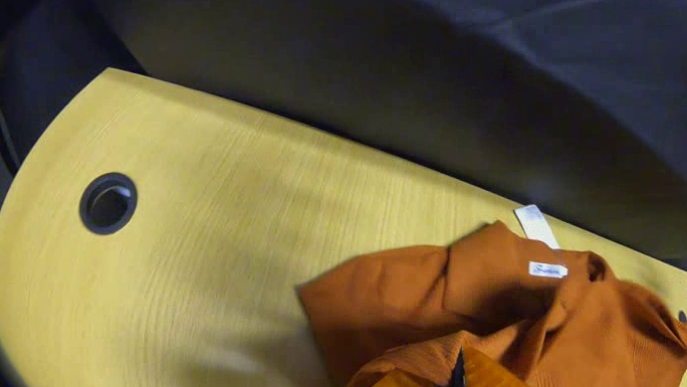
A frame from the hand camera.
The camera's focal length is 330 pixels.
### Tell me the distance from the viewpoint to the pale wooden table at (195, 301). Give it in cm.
Close to 18.1 cm.

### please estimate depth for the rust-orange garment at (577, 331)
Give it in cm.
It's roughly 17.7 cm from the lens.

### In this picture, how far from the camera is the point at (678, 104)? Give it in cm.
Roughly 8.9 cm from the viewpoint.

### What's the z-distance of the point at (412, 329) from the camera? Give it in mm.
The depth is 194 mm.

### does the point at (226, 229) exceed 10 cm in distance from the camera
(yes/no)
yes

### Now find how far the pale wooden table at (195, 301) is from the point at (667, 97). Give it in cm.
About 29.8 cm.

